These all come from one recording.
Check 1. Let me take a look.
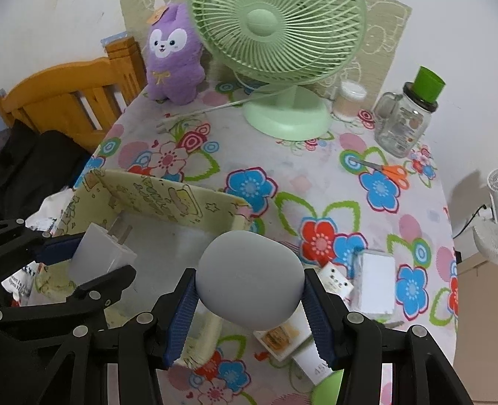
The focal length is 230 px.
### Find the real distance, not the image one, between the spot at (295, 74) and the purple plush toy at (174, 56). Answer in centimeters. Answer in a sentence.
distance from the spot at (295, 74) to the purple plush toy at (174, 56) is roughly 24.7 cm

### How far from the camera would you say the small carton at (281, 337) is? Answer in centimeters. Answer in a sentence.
The distance between the lens and the small carton at (281, 337) is 20.4 cm.

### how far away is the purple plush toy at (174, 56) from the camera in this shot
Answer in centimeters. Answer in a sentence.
The purple plush toy at (174, 56) sits 35.2 cm from the camera.

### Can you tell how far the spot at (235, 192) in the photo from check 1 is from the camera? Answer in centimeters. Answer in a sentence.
Along the camera's viewing axis, the spot at (235, 192) in the photo from check 1 is 32.6 cm out.

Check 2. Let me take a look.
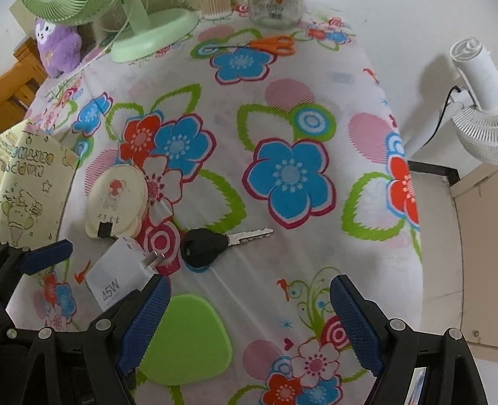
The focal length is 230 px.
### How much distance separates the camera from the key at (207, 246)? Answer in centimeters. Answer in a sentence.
The key at (207, 246) lies at roughly 17.5 cm from the camera.

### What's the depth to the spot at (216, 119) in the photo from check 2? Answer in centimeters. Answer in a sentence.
Looking through the camera, the spot at (216, 119) in the photo from check 2 is about 22.2 cm away.

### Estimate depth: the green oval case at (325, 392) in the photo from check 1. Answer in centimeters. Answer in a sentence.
The green oval case at (325, 392) in the photo from check 1 appears at a camera distance of 18.6 cm.

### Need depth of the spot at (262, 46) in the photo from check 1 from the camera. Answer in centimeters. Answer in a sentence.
The image puts the spot at (262, 46) in the photo from check 1 at a depth of 22.0 cm.

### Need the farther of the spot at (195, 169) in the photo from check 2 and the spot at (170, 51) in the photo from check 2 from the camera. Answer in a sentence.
Comparing how far the spot at (195, 169) in the photo from check 2 and the spot at (170, 51) in the photo from check 2 are from the camera, the farther is the spot at (170, 51) in the photo from check 2.

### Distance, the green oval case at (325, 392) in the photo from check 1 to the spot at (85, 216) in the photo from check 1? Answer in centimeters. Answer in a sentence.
The spot at (85, 216) in the photo from check 1 lies at a distance from the green oval case at (325, 392) in the photo from check 1 of about 35.7 cm.

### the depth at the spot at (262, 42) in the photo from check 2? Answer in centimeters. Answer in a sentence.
The spot at (262, 42) in the photo from check 2 is at a depth of 26.8 cm.

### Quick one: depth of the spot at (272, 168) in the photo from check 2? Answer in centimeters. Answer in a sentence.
From the lens, the spot at (272, 168) in the photo from check 2 is about 19.8 cm away.

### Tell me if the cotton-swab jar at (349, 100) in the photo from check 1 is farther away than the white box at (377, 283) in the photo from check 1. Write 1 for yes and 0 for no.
1

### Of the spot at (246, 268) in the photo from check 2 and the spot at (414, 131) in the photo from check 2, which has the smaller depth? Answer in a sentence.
Between the spot at (246, 268) in the photo from check 2 and the spot at (414, 131) in the photo from check 2, the lens is nearest to the spot at (246, 268) in the photo from check 2.

